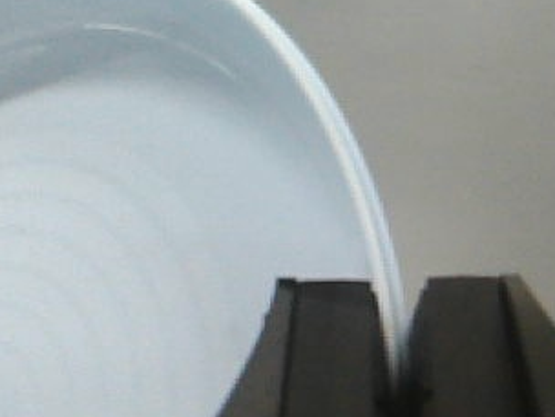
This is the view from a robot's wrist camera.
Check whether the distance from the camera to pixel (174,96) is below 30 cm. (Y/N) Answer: Y
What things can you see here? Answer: A pale round dish, two dark gripper fingers and a plain grey-brown surface.
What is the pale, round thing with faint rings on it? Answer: It looks like a shallow plate or bowl with a raised rim.
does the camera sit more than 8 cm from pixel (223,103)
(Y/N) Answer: Y
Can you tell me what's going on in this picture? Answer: A blurry close-up shows a gripper's two dark fingers on either side of the rim of a pale, round dish over a plain grey-brown surface.
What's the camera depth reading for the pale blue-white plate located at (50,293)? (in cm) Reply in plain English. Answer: From where the picture was taken, the pale blue-white plate located at (50,293) is about 18.0 cm away.
